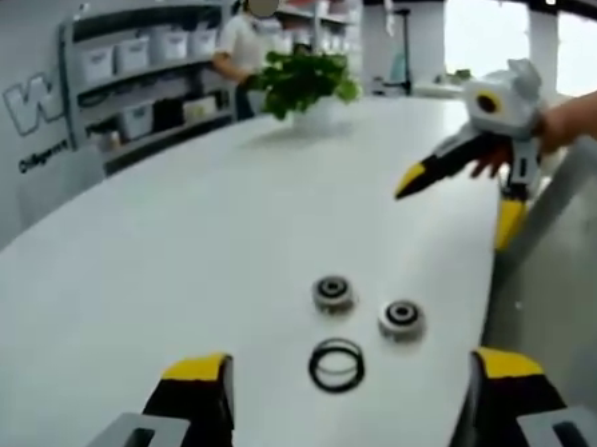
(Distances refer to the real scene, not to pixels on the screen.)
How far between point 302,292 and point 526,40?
19.233 ft

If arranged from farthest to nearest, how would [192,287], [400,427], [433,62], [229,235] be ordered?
[433,62] → [229,235] → [192,287] → [400,427]

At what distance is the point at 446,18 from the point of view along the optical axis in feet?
12.240

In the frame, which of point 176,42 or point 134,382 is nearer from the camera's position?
point 134,382

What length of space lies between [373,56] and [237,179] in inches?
204.74

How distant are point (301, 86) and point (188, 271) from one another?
68.6cm

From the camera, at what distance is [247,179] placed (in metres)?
0.634

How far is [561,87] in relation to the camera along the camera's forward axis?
117.36 inches

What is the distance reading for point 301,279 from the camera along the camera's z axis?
0.326 metres

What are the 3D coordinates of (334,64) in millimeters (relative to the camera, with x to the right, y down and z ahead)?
(98, -510, 804)

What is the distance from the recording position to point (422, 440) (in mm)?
147

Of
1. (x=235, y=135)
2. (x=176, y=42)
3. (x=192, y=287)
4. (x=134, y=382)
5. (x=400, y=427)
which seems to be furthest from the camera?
(x=176, y=42)

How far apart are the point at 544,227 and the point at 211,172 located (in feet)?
2.361

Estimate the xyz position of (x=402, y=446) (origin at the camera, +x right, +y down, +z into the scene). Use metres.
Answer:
(0.067, 0.163, 0.148)

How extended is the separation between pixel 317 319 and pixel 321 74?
0.755 metres

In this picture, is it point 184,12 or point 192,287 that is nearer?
point 192,287

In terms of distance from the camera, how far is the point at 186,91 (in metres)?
2.578

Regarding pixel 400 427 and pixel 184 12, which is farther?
pixel 184 12

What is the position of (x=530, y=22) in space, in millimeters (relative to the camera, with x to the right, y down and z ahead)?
(3942, -3740, 2789)

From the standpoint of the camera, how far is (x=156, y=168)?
877mm

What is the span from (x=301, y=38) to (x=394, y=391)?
12.880 feet

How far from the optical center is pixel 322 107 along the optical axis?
882 millimetres

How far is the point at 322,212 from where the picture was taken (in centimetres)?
45.6
